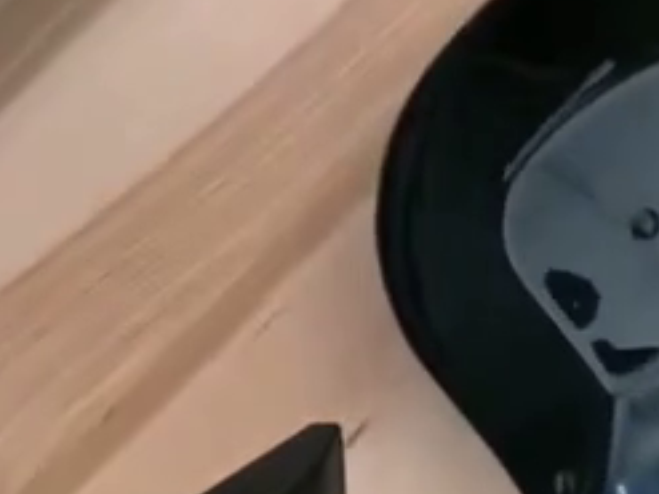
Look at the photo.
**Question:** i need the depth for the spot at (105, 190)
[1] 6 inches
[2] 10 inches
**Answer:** 1

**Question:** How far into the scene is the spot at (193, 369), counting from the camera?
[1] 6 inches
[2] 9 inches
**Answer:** 1

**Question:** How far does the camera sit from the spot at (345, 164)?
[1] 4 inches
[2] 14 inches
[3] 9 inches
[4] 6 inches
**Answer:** 4

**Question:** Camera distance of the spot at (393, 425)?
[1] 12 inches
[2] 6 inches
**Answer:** 2

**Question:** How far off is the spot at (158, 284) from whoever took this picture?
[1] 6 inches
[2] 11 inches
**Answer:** 1

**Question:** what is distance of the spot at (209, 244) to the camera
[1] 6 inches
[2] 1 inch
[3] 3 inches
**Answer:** 1

